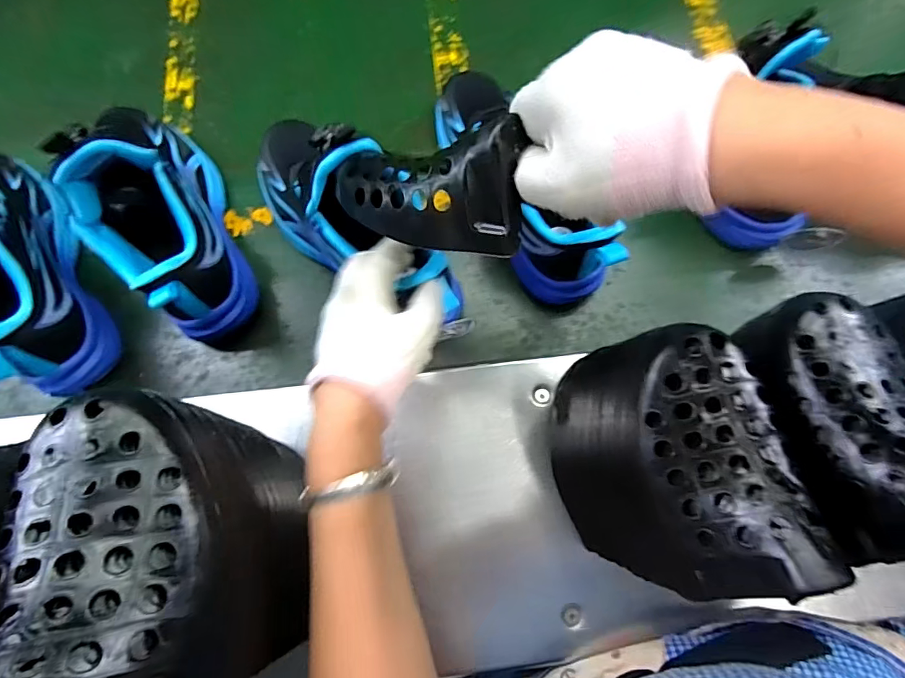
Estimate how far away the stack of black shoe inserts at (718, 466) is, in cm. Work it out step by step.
Edge pixels: (655, 328), (793, 602)
True size parallel to the image plane ≈ 19.8 cm
Size in pixels = √((793 − 655)² + (602 − 328)²) = 307 px
Focal length ≈ 480 px
Depth = focal length × true size ÷ size in pixels = 480 × 19.8 ÷ 307 = 31.0 cm
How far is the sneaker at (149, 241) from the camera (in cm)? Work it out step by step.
Edge pixels: (56, 133), (249, 325)
True size parallel to the image plane ≈ 23.3 cm
Size in pixels = √((249 − 56)² + (325 − 133)²) = 272 px
Depth = focal length × true size ÷ size in pixels = 480 × 23.3 ÷ 272 = 41.1 cm
